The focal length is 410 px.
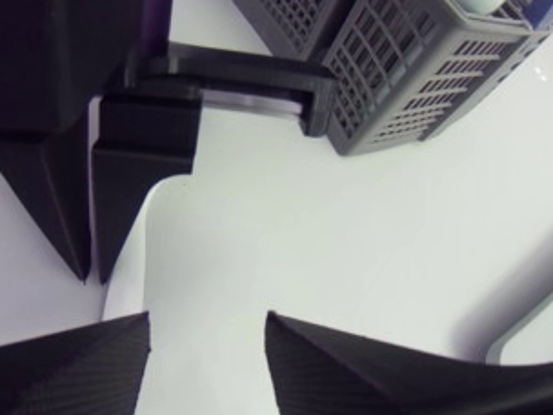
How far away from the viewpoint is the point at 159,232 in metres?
0.191

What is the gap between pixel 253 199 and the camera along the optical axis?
213mm

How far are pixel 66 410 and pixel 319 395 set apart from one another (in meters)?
0.056

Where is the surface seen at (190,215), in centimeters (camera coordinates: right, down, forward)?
(-4.2, 0.4, 19.9)

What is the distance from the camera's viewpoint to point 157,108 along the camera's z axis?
0.367 feet

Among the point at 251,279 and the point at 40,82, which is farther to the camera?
the point at 251,279

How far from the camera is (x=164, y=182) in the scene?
0.661 feet

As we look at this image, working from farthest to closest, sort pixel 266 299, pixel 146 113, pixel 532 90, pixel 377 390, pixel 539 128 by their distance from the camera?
pixel 532 90, pixel 539 128, pixel 266 299, pixel 146 113, pixel 377 390

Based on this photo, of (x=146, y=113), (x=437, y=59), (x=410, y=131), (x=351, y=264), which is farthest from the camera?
(x=410, y=131)

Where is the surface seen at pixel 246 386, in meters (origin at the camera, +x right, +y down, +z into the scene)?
(-0.012, 0.081, 0.175)

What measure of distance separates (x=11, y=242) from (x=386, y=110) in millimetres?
192

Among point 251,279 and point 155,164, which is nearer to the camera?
point 155,164

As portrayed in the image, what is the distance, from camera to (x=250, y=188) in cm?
21.5

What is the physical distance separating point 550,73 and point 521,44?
337 mm

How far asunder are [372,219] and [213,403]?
0.130 m

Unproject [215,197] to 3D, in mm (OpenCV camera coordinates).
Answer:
(-31, -5, 207)

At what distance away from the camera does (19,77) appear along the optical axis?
6.6 cm

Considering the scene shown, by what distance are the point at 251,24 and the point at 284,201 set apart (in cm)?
13.3

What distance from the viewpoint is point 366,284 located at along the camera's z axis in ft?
0.703

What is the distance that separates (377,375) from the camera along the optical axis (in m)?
0.071

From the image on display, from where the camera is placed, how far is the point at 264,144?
0.229 meters

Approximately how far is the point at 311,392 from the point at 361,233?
141mm

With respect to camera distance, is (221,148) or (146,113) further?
(221,148)
